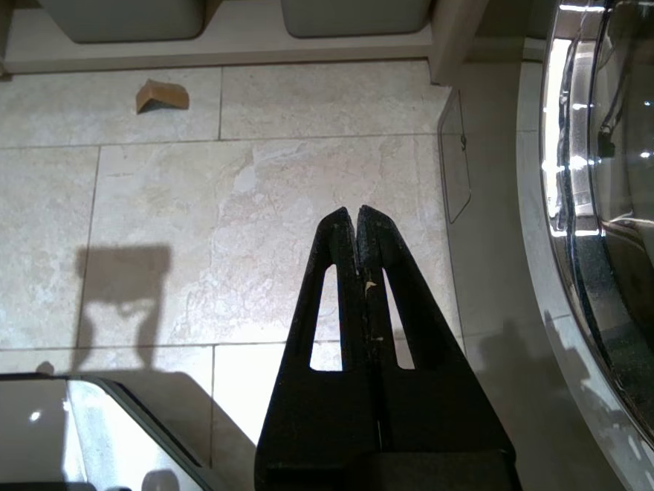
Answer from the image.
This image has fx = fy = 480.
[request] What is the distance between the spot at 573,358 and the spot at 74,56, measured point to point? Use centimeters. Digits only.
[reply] 84.3
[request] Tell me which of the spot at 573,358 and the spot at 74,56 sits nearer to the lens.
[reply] spot at 573,358
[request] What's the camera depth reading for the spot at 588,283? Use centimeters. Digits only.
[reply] 35.5
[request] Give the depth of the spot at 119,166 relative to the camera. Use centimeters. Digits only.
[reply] 77.4
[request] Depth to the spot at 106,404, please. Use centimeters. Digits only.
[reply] 43.4
